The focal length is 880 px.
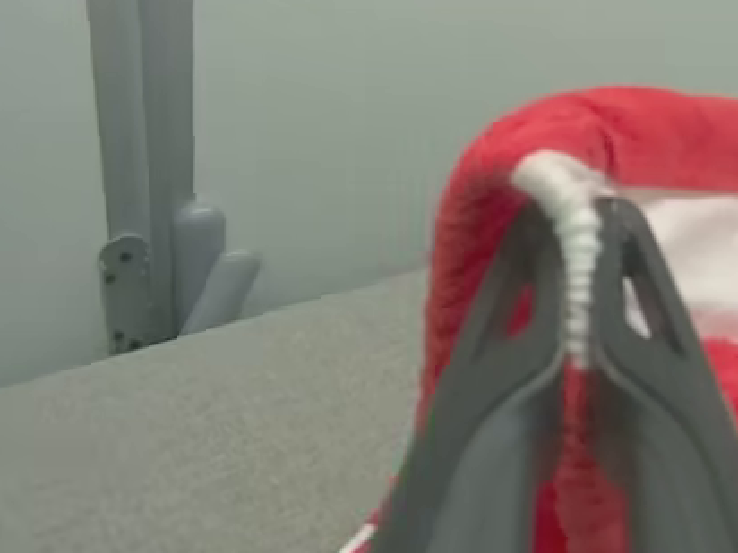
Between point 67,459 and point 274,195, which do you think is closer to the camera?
point 67,459

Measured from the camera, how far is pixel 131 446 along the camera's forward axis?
408 mm

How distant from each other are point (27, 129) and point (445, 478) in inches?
24.76

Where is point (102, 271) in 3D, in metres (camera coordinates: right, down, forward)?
(-0.201, -0.008, 0.737)

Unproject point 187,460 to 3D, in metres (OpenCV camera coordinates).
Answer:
(-0.073, 0.076, 0.399)

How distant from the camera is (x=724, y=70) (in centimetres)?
94.2

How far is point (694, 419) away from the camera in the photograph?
0.069 m

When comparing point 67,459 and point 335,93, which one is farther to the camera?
point 335,93

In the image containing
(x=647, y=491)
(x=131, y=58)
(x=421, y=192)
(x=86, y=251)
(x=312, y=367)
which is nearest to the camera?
(x=647, y=491)

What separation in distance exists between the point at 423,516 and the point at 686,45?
93.6cm

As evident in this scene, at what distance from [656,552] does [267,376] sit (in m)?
0.386

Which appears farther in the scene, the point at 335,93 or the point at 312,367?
the point at 335,93

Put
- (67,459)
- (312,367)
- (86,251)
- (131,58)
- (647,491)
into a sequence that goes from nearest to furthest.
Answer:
1. (647,491)
2. (67,459)
3. (312,367)
4. (131,58)
5. (86,251)

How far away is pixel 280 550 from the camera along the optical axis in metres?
0.359

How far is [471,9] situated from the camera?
74.6cm

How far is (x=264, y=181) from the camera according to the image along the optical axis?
0.764 metres

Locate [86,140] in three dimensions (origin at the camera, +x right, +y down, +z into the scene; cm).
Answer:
(-19.5, -10.0, 66.3)

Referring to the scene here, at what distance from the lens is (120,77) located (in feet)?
2.123

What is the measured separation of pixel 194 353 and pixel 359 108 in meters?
0.355

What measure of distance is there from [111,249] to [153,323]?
89 mm

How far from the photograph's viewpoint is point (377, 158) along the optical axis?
80.0 cm

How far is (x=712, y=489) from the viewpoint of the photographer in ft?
0.211
